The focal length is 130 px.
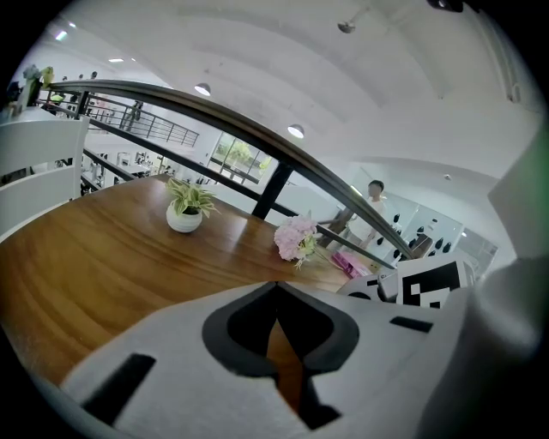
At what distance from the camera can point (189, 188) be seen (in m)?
0.179

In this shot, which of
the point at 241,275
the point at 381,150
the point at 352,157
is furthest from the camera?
the point at 352,157

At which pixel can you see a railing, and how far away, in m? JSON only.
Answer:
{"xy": [256, 145], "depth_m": 0.416}

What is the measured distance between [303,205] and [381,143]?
1.965 meters

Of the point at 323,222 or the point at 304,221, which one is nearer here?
the point at 304,221

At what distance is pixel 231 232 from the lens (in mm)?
288

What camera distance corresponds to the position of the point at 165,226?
18.6 cm

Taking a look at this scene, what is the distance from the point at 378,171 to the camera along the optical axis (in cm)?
292.1

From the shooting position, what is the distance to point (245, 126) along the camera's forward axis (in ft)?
1.226

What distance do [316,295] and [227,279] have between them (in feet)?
0.467

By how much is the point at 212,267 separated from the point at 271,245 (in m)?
0.176

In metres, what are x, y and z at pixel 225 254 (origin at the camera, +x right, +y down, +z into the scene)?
(-0.086, 0.066, 0.219)

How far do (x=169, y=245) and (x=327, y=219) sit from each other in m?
2.435

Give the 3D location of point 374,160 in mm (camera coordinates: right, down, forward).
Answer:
(2007, -1133, 2066)

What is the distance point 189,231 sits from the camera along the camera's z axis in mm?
204

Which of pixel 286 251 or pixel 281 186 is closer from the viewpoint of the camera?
pixel 286 251

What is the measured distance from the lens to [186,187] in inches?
7.01

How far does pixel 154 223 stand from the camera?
6.93 inches
